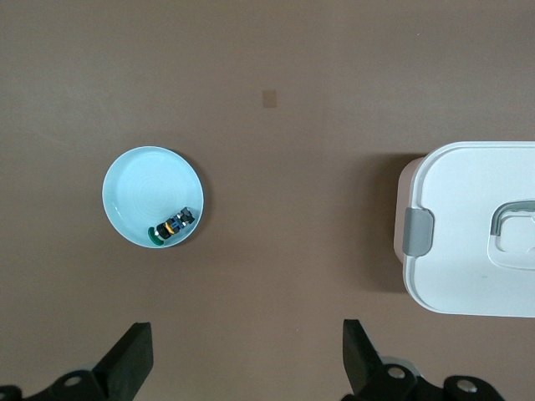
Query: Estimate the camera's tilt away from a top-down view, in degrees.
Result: 9 deg
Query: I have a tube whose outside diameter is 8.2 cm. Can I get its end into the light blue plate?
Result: Yes
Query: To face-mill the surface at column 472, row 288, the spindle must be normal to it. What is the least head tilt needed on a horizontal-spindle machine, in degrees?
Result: 90 deg
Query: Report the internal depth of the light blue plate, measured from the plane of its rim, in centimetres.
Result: 1.6 cm
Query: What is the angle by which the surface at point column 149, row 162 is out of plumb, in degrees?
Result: 88 deg
